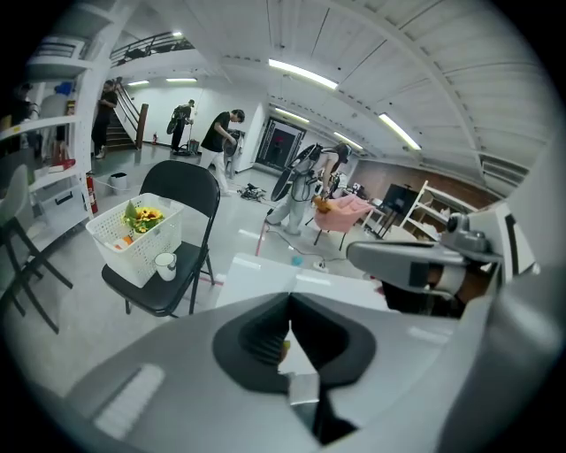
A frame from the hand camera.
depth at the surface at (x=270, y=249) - 1470 mm
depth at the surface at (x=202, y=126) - 3103 mm
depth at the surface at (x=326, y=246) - 2023 mm
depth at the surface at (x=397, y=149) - 3213 mm
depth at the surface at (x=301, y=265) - 1426 mm
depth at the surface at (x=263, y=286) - 553 mm
